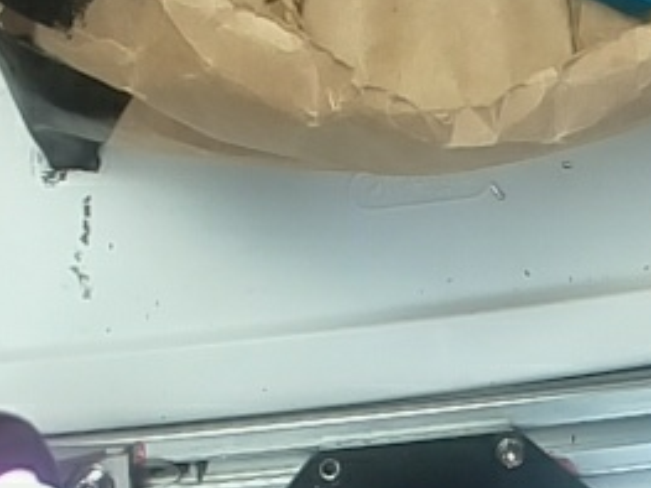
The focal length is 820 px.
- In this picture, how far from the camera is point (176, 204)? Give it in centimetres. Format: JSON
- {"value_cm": 29.4}
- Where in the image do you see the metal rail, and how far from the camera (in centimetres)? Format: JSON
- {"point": [622, 424], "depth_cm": 29.3}
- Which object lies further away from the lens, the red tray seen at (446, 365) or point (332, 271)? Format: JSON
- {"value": null}
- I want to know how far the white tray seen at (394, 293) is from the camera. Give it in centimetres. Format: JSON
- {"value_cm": 29.3}
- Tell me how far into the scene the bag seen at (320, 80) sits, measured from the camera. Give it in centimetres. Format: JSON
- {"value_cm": 16.9}
